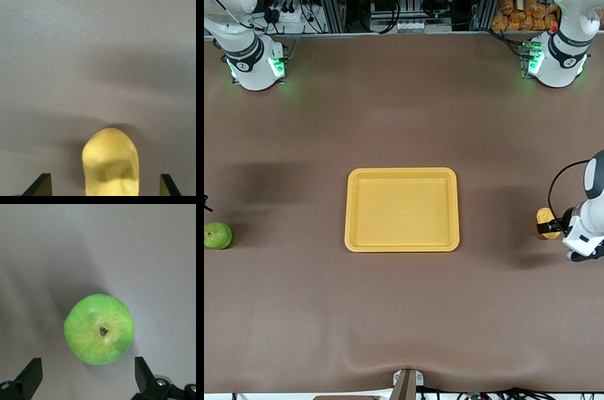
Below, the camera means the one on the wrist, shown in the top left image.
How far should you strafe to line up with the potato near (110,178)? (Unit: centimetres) Right by 0.5 centimeters.
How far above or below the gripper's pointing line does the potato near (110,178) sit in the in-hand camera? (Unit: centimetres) Up by 1.7 centimeters.
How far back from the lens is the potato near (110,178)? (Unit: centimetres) 14.0 centimeters.
